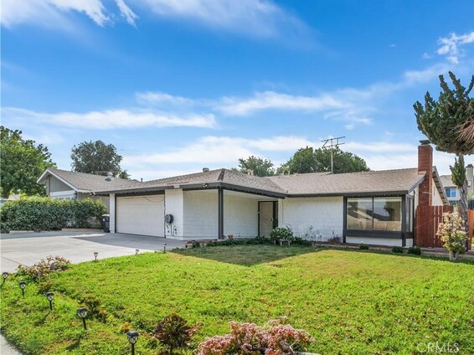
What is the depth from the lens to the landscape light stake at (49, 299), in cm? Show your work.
Edges: (46, 292), (52, 309)
Real size across the line of sight ≈ 29.9 cm
Size in pixels = √((52 − 46)² + (309 − 292)²) = 18 px
Focal length ≈ 320 px
Distance = focal length × real size ÷ size in pixels = 320 × 29.9 ÷ 18 = 531.6 cm
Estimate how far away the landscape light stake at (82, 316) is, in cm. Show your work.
Edges: (77, 308), (86, 329)
Real size across the line of sight ≈ 31.0 cm
Size in pixels = √((86 − 77)² + (329 − 308)²) = 23 px
Distance = focal length × real size ÷ size in pixels = 320 × 31.0 ÷ 23 = 431.3 cm
